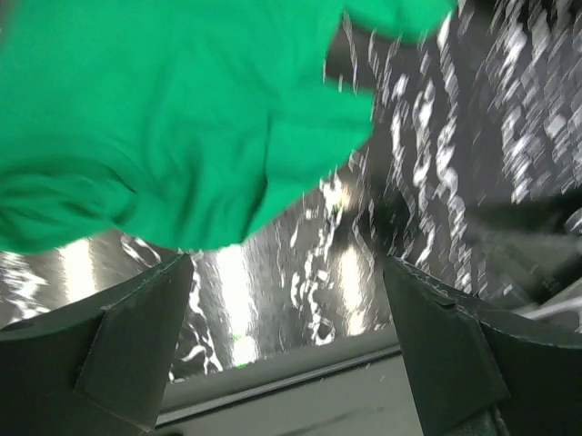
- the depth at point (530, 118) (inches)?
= 19.9
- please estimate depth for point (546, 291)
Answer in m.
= 0.282
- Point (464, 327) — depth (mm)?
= 83
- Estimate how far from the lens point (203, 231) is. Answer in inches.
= 13.1
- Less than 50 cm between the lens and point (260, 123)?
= Yes
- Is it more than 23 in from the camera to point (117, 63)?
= No
